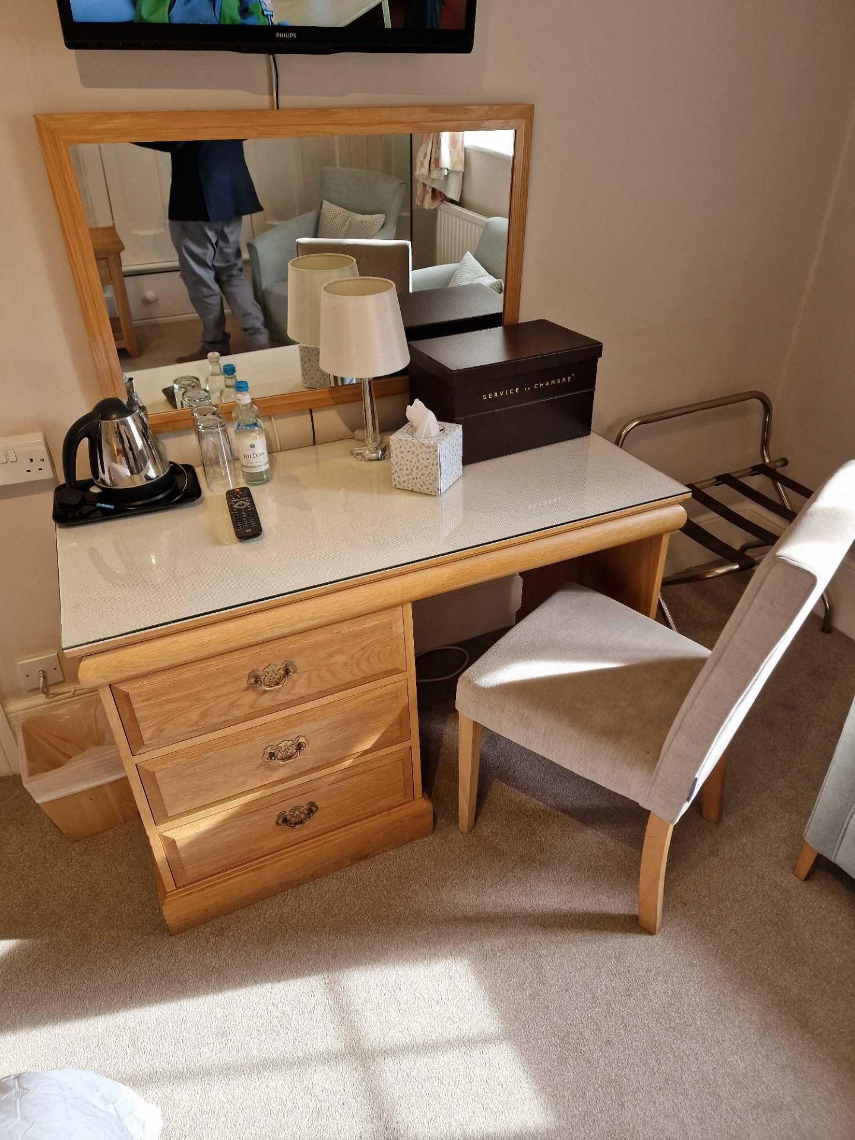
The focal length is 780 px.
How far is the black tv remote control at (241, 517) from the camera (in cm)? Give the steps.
Edge pixels: (236, 487), (250, 540)
Real size across the line of sight ≈ 9.7 cm
Size in the image = sqrt((250 - 236)^2 + (540 - 487)^2) = 55 px
Distance from the camera = focal length * real size / size in the image = 780 * 9.7 / 55 = 137.6 cm
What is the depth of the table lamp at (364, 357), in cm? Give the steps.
Edge pixels: (364, 277), (364, 460)
Real size across the line of sight ≈ 33.3 cm
Size in the image = 460 - 277 = 183 px
Distance from the camera = focal length * real size / size in the image = 780 * 33.3 / 183 = 141.9 cm
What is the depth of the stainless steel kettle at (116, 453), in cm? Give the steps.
Edge pixels: (62, 464), (170, 464)
Real size across the line of sight ≈ 19.1 cm
Size in the image = 170 - 62 = 108 px
Distance from the camera = focal length * real size / size in the image = 780 * 19.1 / 108 = 137.9 cm
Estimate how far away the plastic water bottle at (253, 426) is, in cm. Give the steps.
Edge pixels: (240, 380), (257, 484)
Real size across the line of sight ≈ 19.9 cm
Size in the image = sqrt((257 - 240)^2 + (484 - 380)^2) = 105 px
Distance from the camera = focal length * real size / size in the image = 780 * 19.9 / 105 = 147.8 cm
